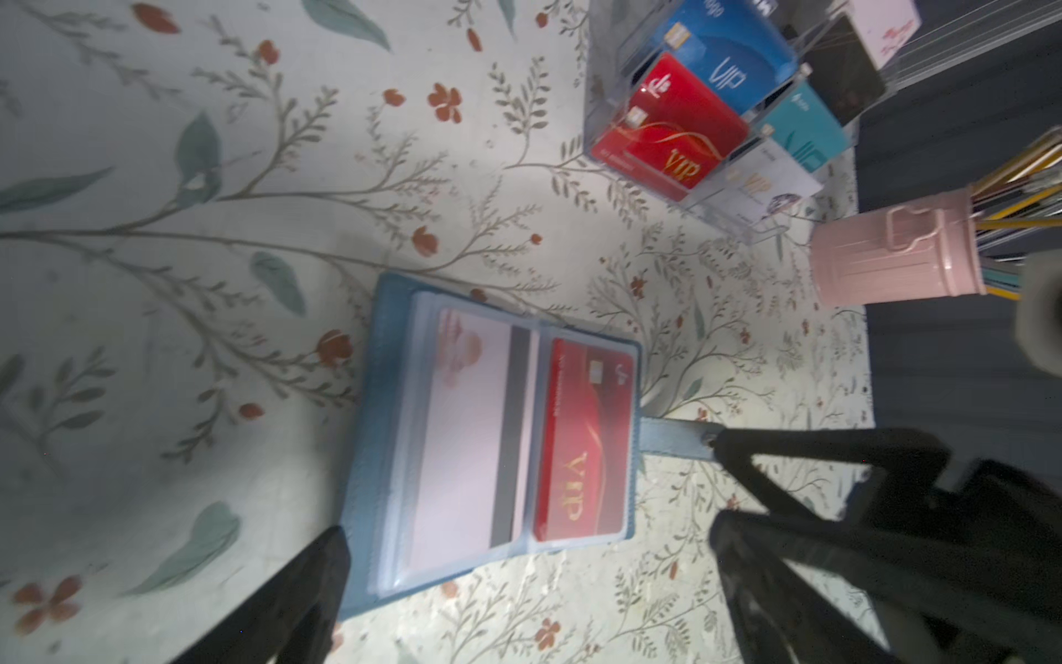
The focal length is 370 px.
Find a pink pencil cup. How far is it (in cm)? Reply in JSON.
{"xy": [890, 254], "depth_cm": 35.0}
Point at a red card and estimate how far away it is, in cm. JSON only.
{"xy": [581, 508], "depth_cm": 18.3}
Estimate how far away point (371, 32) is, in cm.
14.9
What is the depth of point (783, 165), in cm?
25.3
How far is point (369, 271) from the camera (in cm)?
14.3
